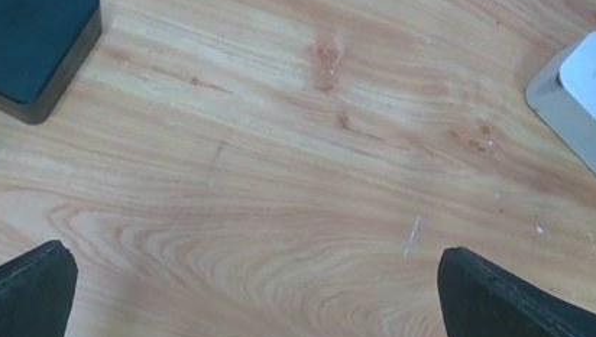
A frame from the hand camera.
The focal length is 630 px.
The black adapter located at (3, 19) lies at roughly 25.4 cm from the camera.
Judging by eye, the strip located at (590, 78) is 32.4 cm from the camera.
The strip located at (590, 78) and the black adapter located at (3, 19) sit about 28.0 cm from each other.
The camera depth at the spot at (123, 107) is 28.9 cm.
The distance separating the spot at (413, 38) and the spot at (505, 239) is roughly 11.5 cm.
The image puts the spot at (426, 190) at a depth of 31.7 cm.
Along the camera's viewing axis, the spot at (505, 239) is 32.1 cm out.
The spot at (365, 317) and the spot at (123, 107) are 15.0 cm apart.
